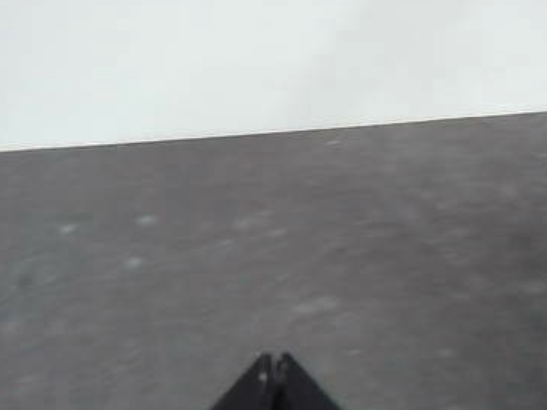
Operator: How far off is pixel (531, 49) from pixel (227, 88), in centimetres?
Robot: Around 36.1 cm, point to point.
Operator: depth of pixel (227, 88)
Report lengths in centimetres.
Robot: Around 74.4 cm.
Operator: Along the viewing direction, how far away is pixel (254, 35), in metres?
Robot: It's about 0.727 m away.
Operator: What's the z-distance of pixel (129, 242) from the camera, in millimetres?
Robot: Maybe 541 mm.
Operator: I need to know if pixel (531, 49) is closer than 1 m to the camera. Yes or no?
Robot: yes
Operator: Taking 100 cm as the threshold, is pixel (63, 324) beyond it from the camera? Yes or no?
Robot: no
